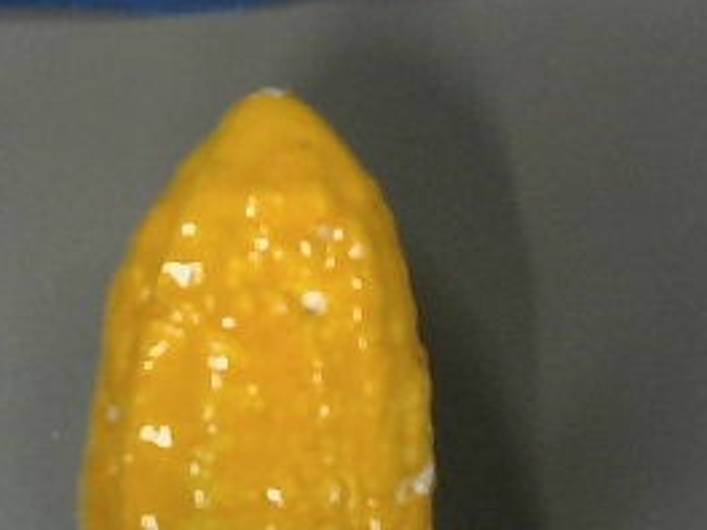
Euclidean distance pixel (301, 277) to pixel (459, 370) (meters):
0.043
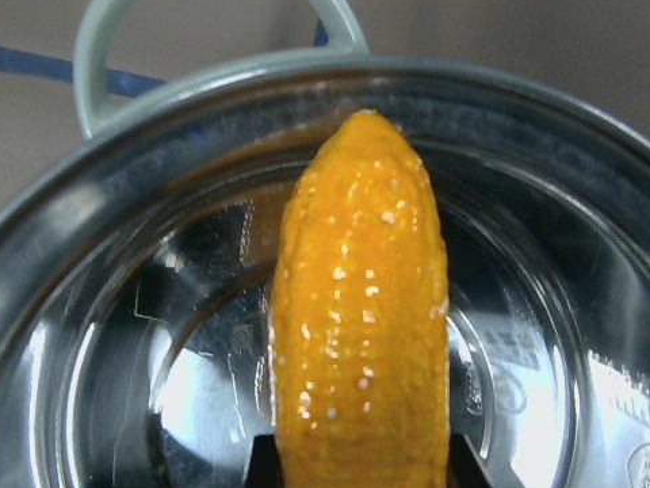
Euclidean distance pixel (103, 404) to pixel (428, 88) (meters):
0.149
